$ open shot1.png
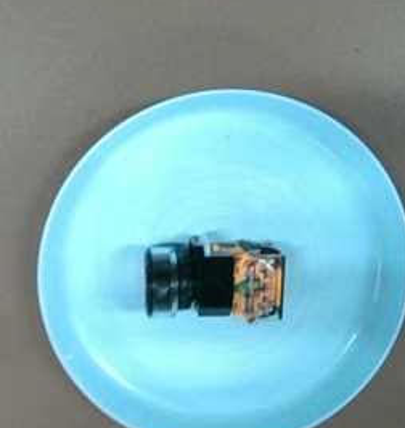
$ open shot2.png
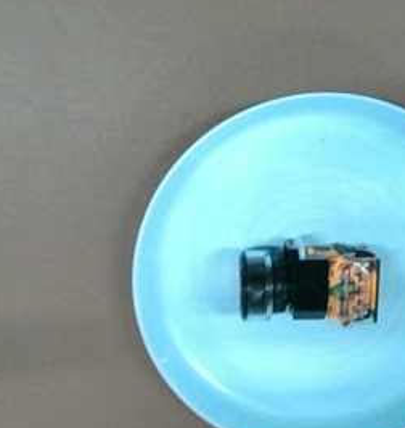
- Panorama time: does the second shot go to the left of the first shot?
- Yes.
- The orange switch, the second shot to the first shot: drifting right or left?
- Left.
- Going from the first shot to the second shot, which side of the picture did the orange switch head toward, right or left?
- Right.
